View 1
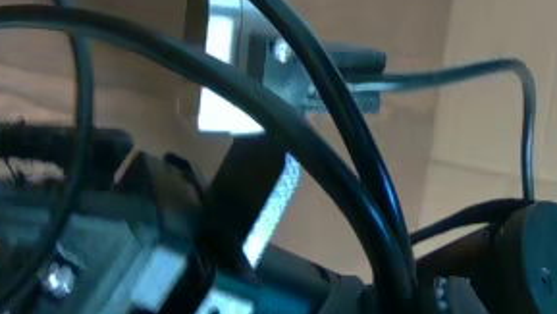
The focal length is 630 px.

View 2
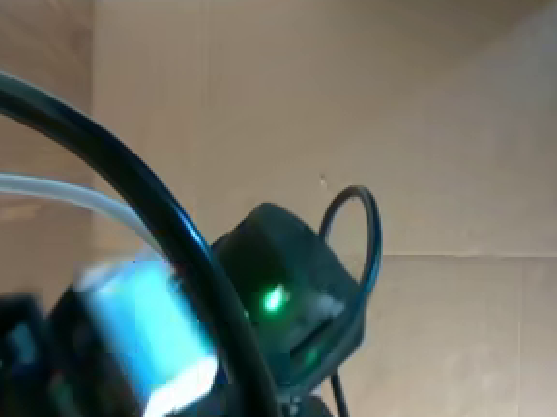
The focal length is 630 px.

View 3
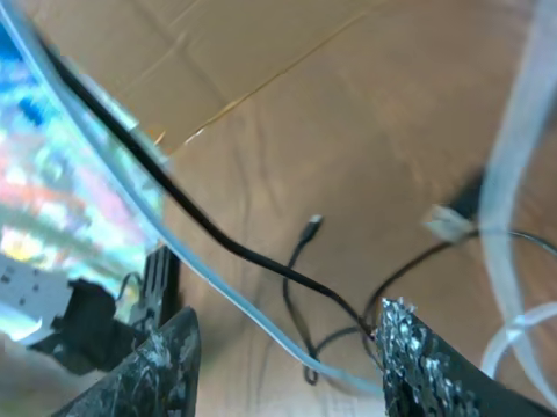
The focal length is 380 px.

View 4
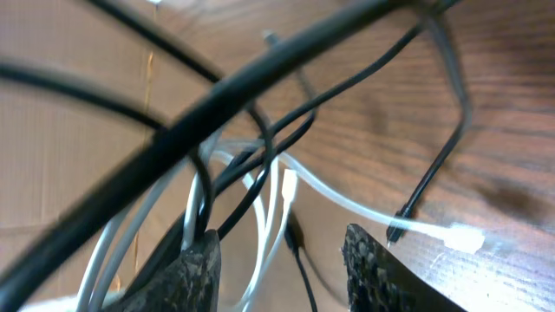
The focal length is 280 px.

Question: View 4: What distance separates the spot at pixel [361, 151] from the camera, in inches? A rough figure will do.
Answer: Looks like 9 inches.

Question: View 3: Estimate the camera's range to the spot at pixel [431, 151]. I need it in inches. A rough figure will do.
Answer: 18 inches.

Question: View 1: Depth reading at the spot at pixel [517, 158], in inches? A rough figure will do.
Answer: It's roughly 34 inches from the lens.

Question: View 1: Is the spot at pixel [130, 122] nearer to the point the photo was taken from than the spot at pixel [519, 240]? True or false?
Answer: false

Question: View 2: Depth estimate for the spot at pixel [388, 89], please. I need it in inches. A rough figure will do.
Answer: 36 inches or so.

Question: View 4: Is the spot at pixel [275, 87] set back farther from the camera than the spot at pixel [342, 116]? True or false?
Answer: true

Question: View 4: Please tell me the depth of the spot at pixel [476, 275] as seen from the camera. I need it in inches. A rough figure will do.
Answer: The depth is 6 inches.

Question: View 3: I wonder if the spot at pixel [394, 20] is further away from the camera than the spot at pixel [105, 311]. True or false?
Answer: true

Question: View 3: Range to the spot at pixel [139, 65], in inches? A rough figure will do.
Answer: The depth is 32 inches.

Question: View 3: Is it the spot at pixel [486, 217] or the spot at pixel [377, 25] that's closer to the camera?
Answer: It looks like the spot at pixel [486, 217] is nearer.

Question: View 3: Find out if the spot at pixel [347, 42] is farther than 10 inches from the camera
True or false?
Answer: true

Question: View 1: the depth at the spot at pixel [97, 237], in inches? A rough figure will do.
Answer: The depth is 6 inches.

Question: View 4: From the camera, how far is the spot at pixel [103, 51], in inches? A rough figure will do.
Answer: It's about 28 inches away.

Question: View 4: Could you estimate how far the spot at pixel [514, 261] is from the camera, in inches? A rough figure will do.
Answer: Its depth is about 6 inches.

